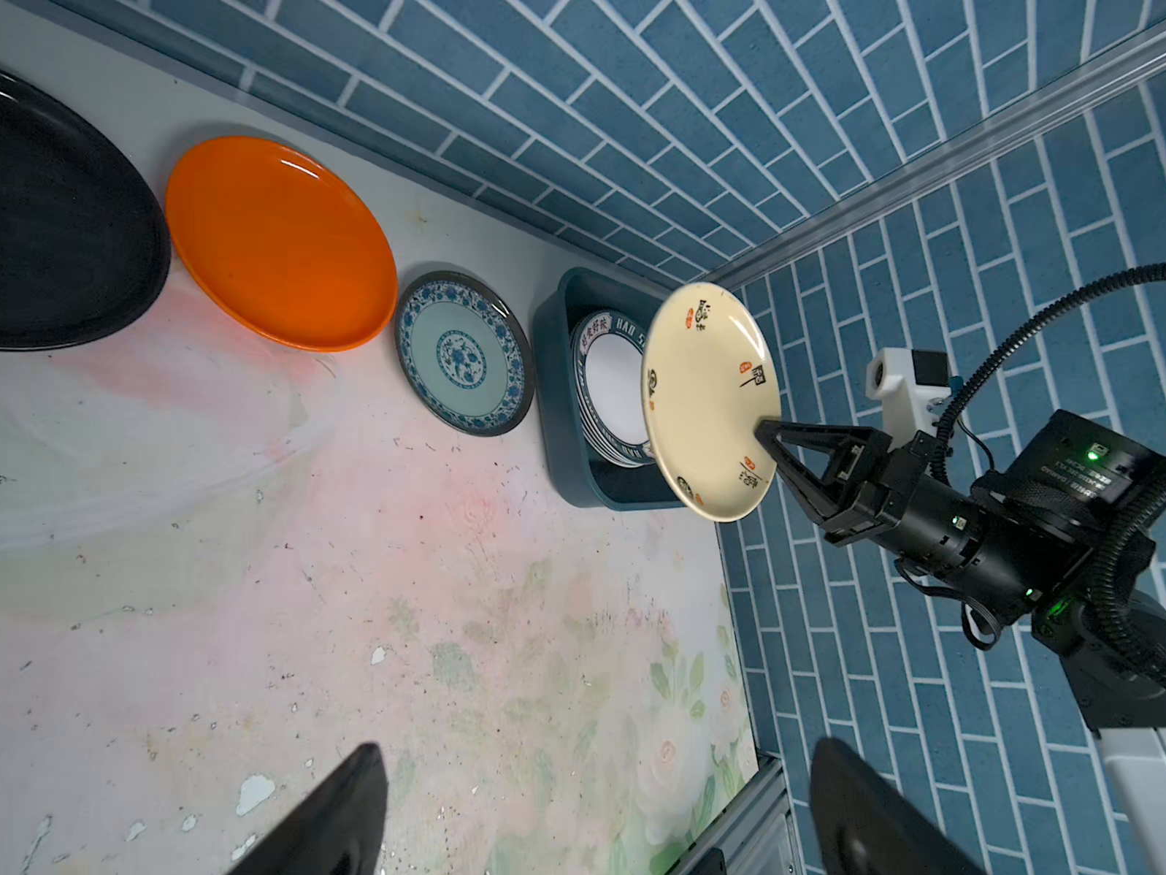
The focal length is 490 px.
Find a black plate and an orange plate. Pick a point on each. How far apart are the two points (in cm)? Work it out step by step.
Black plate: pixel (42, 245), depth ≈ 27.4 cm
Orange plate: pixel (276, 235), depth ≈ 36.6 cm
Difference in the image plane ≈ 8.4 cm
Depth difference = 36.6 − 27.4 = 9.2 cm
Straight-line distance = √(difference in the image plane² + depth difference²) = √(8.4² + 9.2²) = 12.5 cm
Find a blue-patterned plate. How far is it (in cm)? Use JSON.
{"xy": [461, 342], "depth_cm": 47.4}
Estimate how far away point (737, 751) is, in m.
0.703
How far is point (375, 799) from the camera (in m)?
0.086
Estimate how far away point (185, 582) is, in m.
0.299
